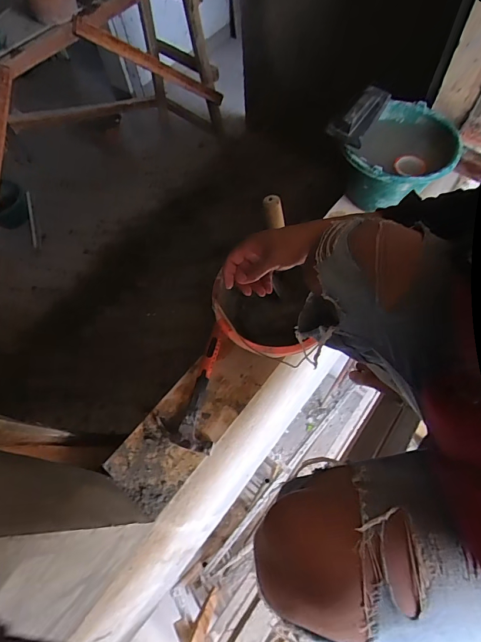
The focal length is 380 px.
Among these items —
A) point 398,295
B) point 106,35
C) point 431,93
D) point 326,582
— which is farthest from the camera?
point 106,35

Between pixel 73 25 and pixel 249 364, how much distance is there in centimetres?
152.6

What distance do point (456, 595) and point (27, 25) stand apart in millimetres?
2114

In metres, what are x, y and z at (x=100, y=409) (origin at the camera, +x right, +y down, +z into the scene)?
(-0.651, 0.413, 1.780)

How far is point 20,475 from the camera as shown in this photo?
0.453 metres

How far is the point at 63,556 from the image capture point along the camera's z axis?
444mm

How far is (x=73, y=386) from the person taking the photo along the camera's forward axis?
6.663ft

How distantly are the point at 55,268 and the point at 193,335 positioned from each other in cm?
90.4

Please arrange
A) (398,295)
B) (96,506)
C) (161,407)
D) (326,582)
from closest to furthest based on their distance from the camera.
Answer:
(326,582) → (398,295) → (96,506) → (161,407)

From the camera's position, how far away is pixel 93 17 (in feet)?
5.021

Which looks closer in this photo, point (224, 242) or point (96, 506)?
point (96, 506)

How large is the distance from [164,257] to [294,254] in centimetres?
162.7

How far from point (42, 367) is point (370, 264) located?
2.114m

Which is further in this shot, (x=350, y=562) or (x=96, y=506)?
(x=96, y=506)

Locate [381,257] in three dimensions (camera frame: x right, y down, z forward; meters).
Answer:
(0.146, -0.065, 0.395)

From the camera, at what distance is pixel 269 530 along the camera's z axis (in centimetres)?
33.4

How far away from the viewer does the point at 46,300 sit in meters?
2.160

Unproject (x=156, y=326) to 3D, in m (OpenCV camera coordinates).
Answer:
(-0.451, 0.030, 2.053)

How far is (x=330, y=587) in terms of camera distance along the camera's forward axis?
0.294 m

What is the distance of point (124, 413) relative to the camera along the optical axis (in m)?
1.802

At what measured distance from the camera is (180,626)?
1713 mm

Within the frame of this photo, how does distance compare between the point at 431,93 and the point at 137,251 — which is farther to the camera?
the point at 137,251

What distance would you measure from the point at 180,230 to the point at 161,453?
149.0cm
